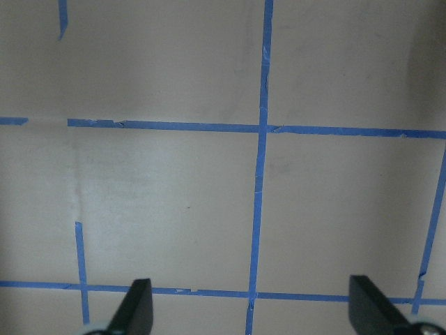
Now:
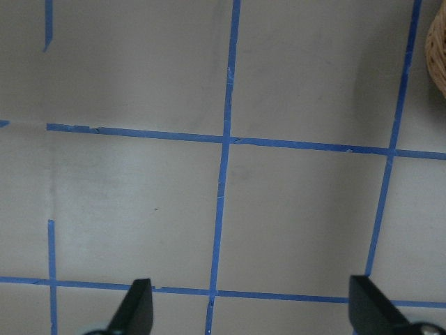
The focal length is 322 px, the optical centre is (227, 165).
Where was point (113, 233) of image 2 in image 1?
[144, 234]
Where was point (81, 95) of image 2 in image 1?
[103, 87]
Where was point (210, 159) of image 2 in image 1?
[246, 151]
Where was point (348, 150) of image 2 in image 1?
[402, 135]
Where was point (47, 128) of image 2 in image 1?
[69, 124]
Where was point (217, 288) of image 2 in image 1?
[257, 290]
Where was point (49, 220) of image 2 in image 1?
[77, 223]
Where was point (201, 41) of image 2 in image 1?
[232, 19]
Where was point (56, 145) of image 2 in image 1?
[79, 142]
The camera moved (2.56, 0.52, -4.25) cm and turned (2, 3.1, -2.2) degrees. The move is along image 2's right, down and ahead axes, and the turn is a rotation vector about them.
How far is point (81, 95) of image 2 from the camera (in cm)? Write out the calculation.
Same point in image 1: (103, 87)
Lens distortion: small
Corrected for the turn = (103, 87) rotated by (-2, -3.1, 2.2) degrees = (87, 92)
Shift in x = 87 - 81 = 6 px, too small to triangulate
Depth by eye ≈ 43.7 cm
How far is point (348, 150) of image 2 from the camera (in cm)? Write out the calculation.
Same point in image 1: (402, 135)
Lens distortion: small
Corrected for the turn = (402, 135) rotated by (-2, -3.1, 2.2) degrees = (380, 153)
Shift in x = 380 - 348 = 32 px
Pixels from centre = 380 - 227 = 153 px
Depth = (focal length * move right - pixels from centre * move ahead) / shift = (322 * 2.56 - 153 * (-4.25)) / 32 = (824.32 - (-650.25)) / 32 = 1474.57 / 32 = 46.1 cm
